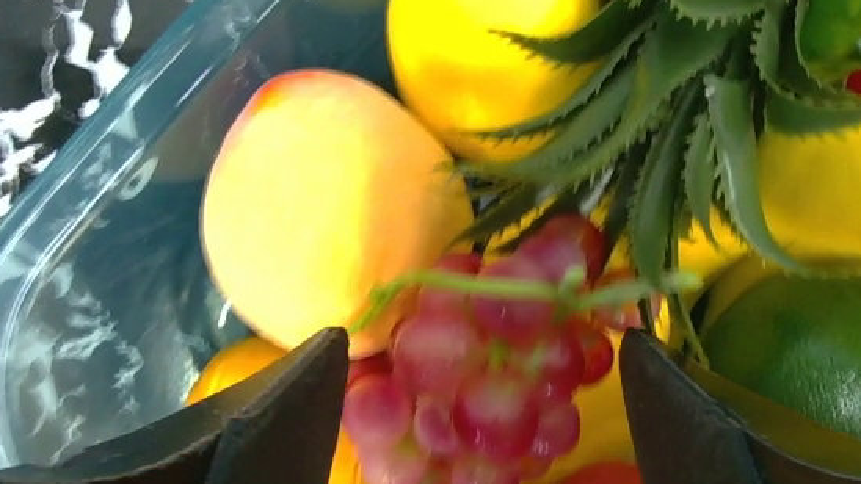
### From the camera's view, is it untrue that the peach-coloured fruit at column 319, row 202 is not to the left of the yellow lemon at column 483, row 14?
yes

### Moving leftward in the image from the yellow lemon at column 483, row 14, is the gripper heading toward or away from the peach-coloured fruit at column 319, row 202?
toward

